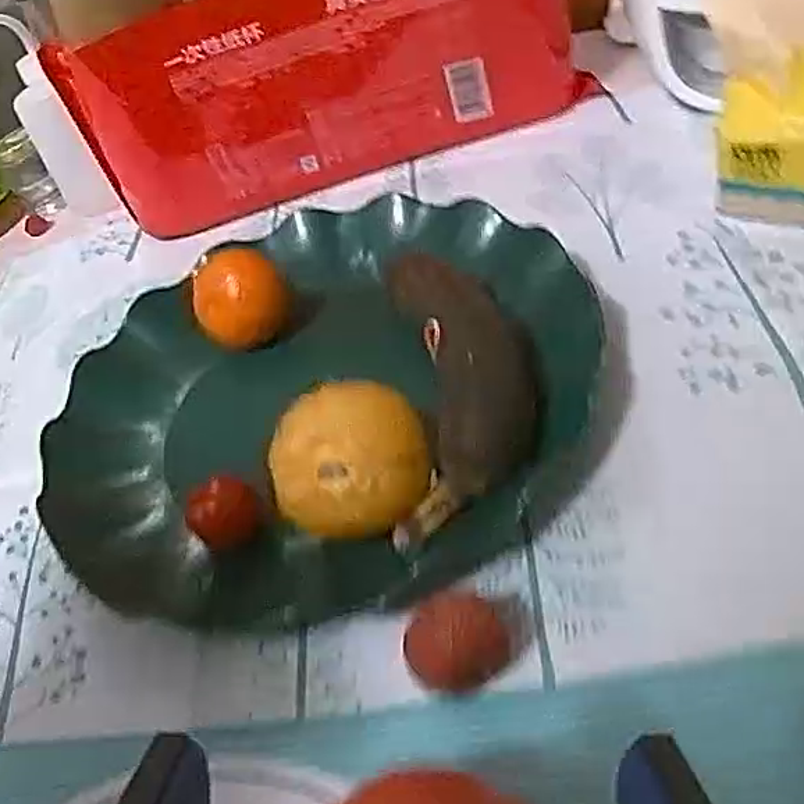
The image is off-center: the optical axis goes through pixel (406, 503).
<question>Measured from the camera, what are the coordinates of the reddish lychee along x right, y down, z forward? Please use mm.</question>
<answer>(14, 32, 241)</answer>
